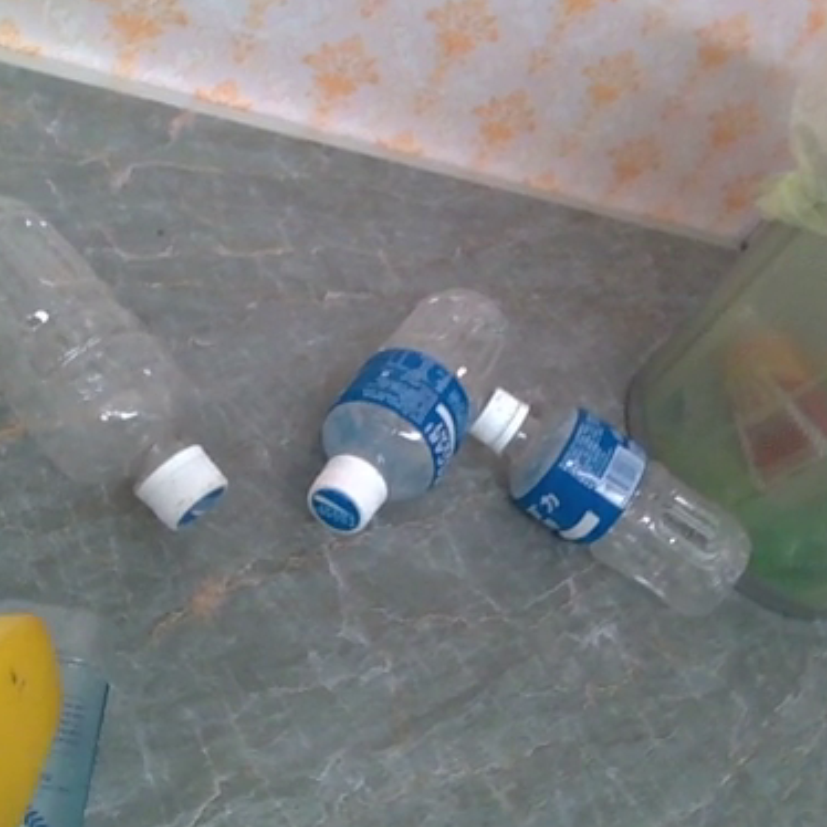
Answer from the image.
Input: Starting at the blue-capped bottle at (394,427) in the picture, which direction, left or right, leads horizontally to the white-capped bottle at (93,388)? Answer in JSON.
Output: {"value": "left"}
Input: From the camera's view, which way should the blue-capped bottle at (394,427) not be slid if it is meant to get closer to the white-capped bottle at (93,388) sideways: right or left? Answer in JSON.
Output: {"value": "right"}
